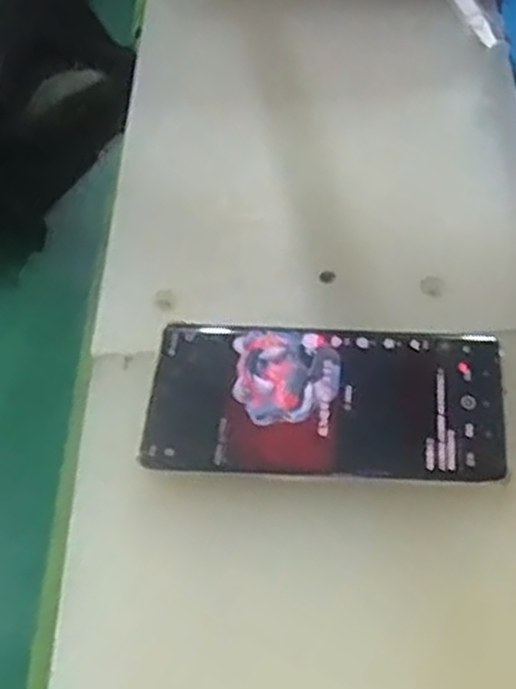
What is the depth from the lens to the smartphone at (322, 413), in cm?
39.5
